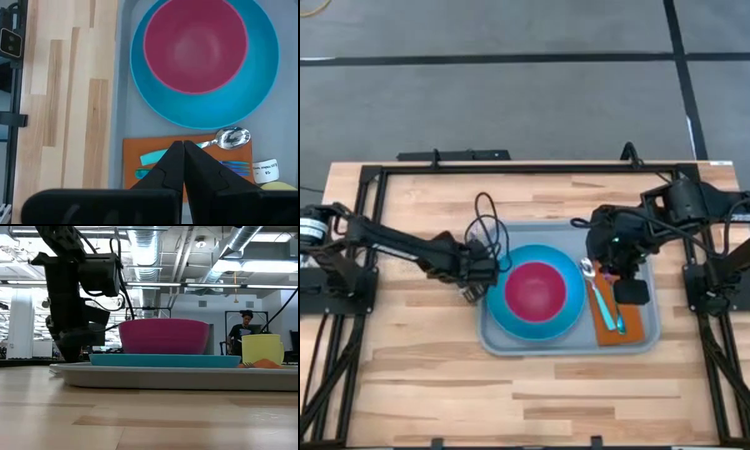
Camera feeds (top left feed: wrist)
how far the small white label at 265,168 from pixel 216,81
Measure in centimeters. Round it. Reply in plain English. Around 18 cm.
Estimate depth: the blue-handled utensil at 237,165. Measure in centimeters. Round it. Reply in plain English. The blue-handled utensil at 237,165 sits about 34 cm away.
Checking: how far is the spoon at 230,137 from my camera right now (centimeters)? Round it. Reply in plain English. Somewhere near 34 cm.
